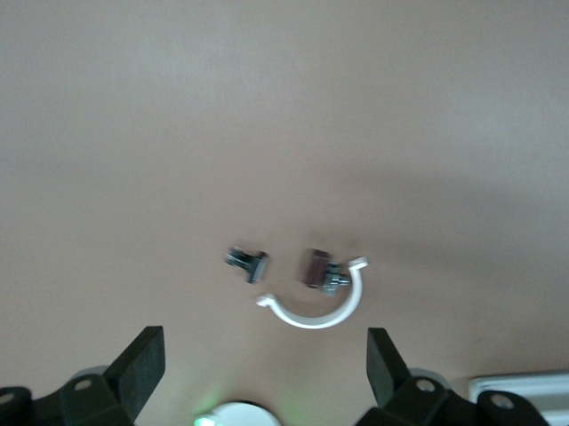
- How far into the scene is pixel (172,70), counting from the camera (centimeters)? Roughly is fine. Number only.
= 53
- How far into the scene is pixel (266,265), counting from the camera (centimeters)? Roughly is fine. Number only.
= 61
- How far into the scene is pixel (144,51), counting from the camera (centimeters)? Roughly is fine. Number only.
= 52
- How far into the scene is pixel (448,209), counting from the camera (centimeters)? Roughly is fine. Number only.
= 56
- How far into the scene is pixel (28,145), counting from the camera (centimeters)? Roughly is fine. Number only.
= 57
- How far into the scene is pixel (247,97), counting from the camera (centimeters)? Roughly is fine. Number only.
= 53
